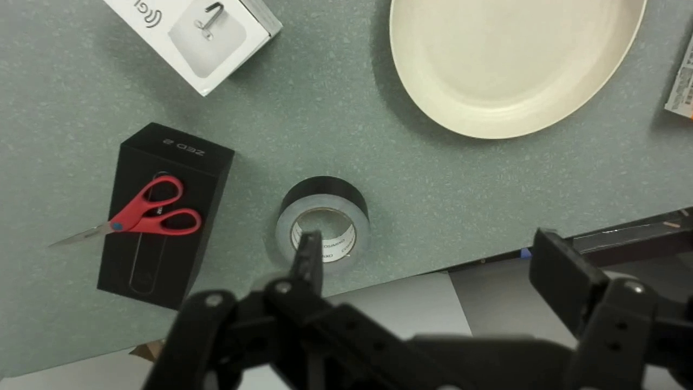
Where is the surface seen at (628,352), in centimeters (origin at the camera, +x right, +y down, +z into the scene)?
(5.8, 3.2, 8.2)

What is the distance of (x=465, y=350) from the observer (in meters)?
0.092

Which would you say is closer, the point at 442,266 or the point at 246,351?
the point at 246,351

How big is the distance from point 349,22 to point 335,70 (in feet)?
0.170

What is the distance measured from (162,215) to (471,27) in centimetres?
39.0

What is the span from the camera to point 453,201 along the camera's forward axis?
525 mm

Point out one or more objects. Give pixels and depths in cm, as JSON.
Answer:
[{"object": "tape", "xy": [325, 186], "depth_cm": 47.8}, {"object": "plate", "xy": [508, 119], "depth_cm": 45.8}]

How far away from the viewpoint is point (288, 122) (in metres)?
0.472

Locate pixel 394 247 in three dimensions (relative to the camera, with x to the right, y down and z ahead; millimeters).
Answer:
(65, 72, 557)

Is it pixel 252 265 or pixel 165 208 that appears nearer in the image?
pixel 165 208

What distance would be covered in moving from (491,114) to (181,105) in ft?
1.181

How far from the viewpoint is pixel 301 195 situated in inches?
18.44

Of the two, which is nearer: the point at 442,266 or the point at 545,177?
the point at 545,177

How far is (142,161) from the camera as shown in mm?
410

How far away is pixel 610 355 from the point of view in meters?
0.081

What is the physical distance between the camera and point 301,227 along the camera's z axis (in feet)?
1.768

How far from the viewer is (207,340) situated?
0.303ft

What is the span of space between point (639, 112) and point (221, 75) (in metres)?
0.478
